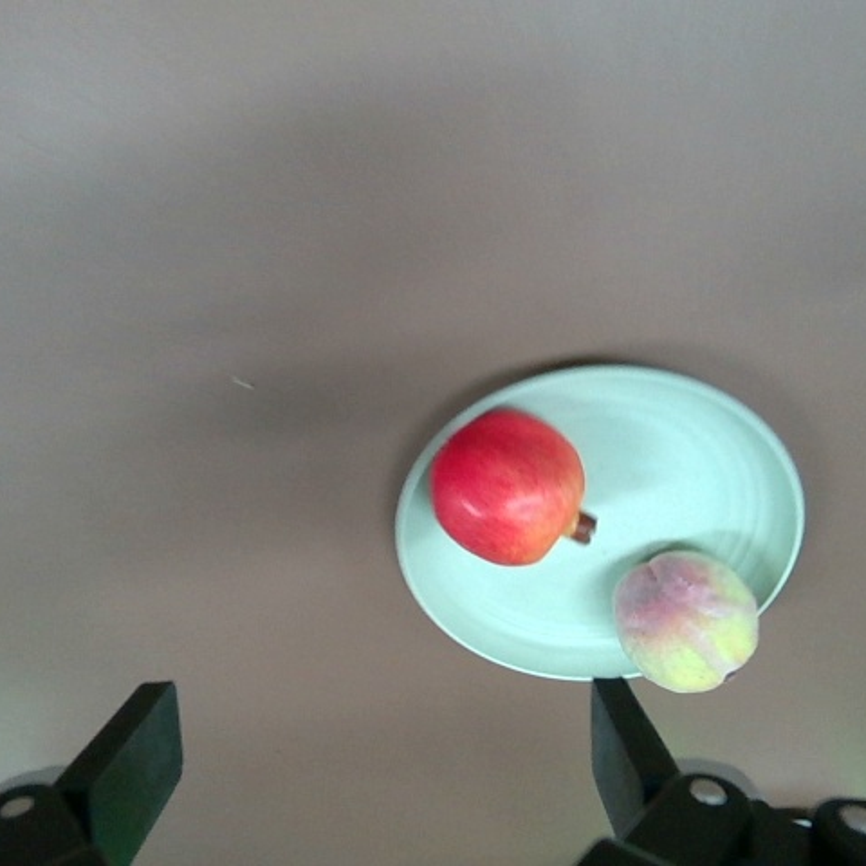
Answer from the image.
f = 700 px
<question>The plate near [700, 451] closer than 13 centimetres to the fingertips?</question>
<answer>No.</answer>
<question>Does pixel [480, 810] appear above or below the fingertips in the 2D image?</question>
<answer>Below.</answer>
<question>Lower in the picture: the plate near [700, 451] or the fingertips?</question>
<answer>The fingertips.</answer>
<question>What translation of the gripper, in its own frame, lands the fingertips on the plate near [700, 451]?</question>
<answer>16.0 centimetres to the right, 2.6 centimetres up, 21.9 centimetres forward.</answer>
